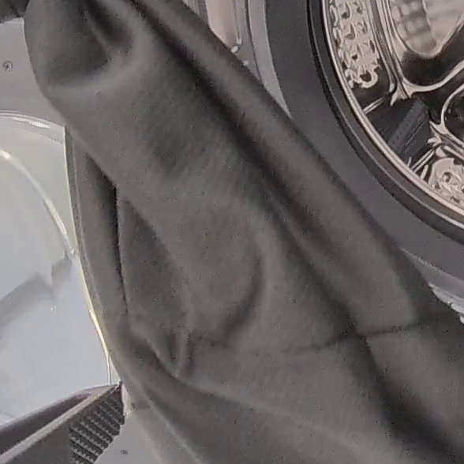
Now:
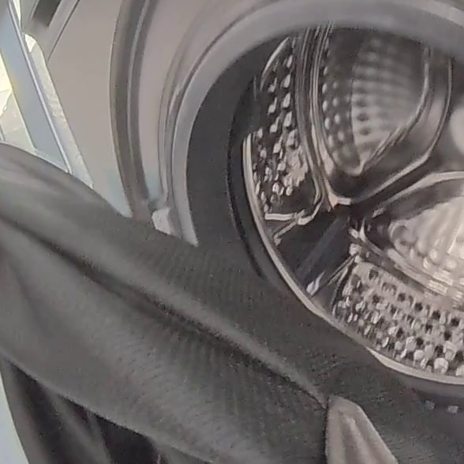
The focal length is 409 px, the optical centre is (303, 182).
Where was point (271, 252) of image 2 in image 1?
[358, 114]
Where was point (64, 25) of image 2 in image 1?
out of view
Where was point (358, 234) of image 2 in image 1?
[438, 126]
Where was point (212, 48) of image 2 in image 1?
out of view
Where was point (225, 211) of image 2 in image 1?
[307, 62]
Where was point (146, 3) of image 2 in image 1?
out of view
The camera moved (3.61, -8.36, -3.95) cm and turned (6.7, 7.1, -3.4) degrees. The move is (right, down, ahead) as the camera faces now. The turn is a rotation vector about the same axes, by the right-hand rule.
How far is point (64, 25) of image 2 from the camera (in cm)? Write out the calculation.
Match in image 1: out of view, so can't triangulate
Depth ~ 31.9 cm
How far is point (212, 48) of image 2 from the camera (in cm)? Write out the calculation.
Match in image 1: out of view, so can't triangulate
Depth ~ 22.4 cm
